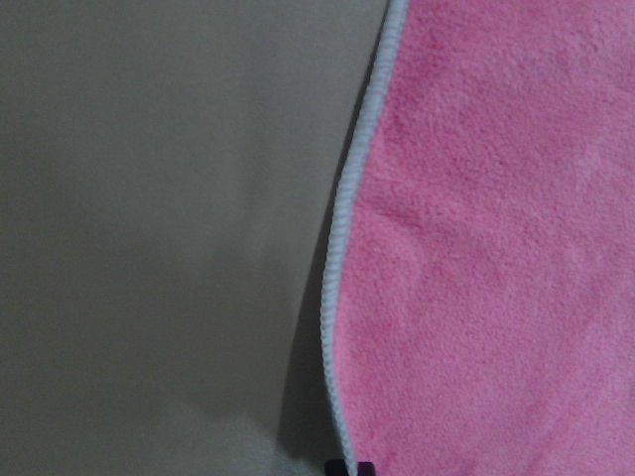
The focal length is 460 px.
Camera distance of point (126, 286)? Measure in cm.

About 13.9 centimetres.

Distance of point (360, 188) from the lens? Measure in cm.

About 15.7 centimetres.

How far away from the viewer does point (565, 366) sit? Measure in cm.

About 20.4 centimetres.

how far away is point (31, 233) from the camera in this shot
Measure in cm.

About 12.8 centimetres.

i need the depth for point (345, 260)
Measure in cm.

About 15.8 centimetres.

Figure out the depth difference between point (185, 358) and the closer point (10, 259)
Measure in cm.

About 2.1 centimetres.

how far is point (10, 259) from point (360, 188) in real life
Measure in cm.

About 10.7 centimetres.

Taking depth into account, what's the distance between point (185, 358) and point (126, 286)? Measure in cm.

About 3.0 centimetres.

